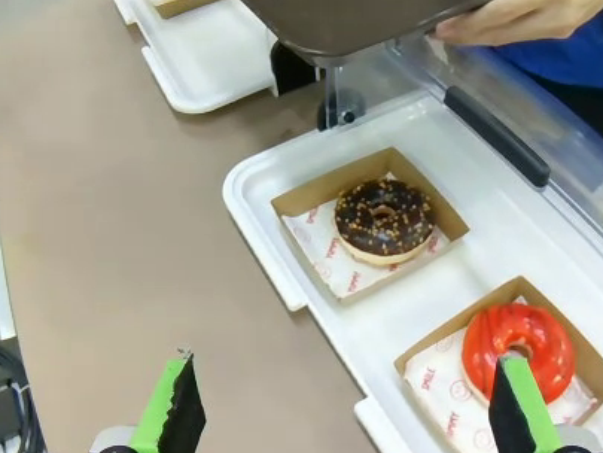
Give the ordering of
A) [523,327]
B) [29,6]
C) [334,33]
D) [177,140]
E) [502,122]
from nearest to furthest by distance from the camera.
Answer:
[502,122] < [334,33] < [523,327] < [177,140] < [29,6]

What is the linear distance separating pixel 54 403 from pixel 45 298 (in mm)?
116

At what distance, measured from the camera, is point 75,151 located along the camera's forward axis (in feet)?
2.08

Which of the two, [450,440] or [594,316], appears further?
[594,316]

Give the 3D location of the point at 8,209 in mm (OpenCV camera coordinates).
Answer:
(-355, -20, 586)

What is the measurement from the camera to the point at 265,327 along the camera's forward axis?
1.547ft

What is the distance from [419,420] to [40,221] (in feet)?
1.49

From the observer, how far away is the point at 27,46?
807mm

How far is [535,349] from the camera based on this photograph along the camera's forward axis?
0.39 meters

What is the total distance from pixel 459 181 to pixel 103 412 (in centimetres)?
41.4

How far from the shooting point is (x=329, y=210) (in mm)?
533

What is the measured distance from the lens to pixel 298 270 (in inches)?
19.37

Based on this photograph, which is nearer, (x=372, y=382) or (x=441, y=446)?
(x=441, y=446)

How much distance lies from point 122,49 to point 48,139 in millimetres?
195

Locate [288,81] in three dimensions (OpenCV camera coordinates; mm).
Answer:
(-18, -178, 647)

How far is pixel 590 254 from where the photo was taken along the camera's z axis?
477 millimetres

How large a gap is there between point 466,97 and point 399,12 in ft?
0.30

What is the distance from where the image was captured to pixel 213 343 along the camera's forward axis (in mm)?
465

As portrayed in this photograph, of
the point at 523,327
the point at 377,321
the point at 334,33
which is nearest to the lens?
the point at 334,33

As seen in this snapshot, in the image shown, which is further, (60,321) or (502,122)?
(60,321)

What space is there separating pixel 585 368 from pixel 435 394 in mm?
129

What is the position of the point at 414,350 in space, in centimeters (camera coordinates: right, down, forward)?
(9.0, 10.0, 41.9)

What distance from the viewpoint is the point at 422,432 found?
39.0 centimetres
